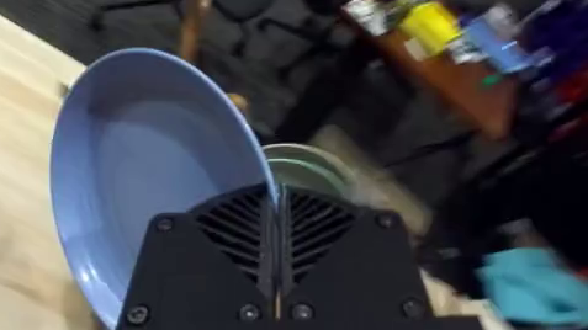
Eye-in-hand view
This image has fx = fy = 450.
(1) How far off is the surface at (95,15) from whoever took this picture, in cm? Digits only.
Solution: 195.1
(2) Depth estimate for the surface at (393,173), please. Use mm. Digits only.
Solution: 2500
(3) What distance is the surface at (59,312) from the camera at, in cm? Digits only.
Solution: 44.5
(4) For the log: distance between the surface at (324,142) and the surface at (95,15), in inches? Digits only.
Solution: 49.0
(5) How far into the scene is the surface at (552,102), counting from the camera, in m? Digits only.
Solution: 4.234
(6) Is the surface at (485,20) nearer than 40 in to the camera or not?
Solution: No
